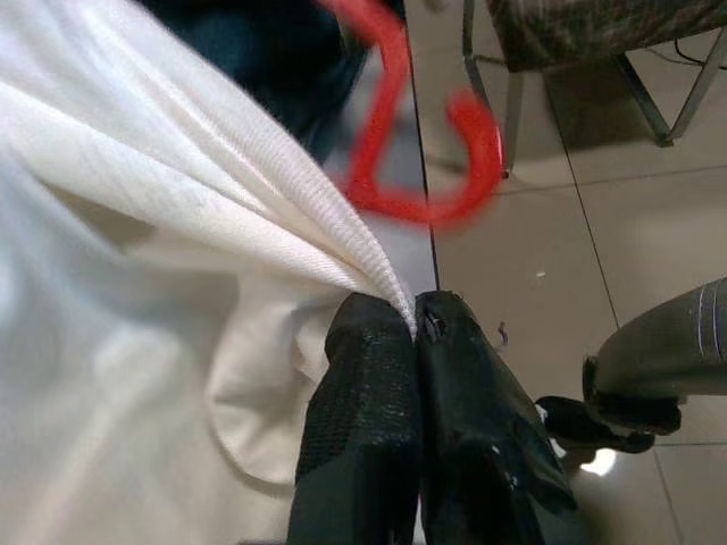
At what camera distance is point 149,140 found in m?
0.09

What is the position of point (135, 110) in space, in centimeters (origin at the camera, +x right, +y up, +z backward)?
(-4.7, 3.3, -9.2)

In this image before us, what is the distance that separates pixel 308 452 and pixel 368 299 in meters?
0.03

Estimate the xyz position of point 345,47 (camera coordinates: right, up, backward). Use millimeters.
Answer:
(-13, 129, -261)

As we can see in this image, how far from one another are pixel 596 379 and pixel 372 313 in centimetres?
52.9

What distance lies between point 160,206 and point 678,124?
1.22 m

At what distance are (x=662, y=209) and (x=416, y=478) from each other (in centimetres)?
111.9

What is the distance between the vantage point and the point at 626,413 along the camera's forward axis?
508 mm

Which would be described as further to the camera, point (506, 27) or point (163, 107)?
point (506, 27)

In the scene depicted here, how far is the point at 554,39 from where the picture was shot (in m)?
0.81

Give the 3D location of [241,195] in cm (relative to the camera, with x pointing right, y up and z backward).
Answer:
(-2.5, 1.5, -8.9)

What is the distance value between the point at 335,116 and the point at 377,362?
20.7 centimetres

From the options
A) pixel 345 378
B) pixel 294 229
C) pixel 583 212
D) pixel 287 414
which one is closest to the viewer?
pixel 345 378

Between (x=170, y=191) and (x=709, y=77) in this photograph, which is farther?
(x=709, y=77)

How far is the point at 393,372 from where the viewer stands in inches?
2.60

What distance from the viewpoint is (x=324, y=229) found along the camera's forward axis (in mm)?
83

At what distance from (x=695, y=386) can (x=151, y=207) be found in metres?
0.47

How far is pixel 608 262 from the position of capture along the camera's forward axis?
3.092 feet

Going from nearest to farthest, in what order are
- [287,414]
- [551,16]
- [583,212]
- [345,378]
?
[345,378]
[287,414]
[551,16]
[583,212]

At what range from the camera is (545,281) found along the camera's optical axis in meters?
0.95

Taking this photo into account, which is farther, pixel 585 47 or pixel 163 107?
pixel 585 47

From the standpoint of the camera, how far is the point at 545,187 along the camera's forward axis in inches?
41.95

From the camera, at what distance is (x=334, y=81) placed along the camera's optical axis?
25.5 cm
